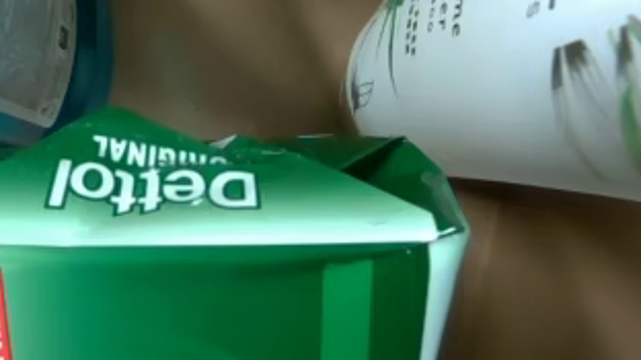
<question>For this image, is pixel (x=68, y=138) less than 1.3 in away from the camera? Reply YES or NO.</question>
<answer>NO</answer>
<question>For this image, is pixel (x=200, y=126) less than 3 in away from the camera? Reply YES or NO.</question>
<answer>NO</answer>
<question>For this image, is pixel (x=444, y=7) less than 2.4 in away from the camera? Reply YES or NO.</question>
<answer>NO</answer>
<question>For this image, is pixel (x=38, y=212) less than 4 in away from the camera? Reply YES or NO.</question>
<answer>YES</answer>
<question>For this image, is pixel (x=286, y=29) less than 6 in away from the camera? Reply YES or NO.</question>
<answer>NO</answer>
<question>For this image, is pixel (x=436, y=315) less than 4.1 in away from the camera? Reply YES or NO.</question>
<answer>YES</answer>
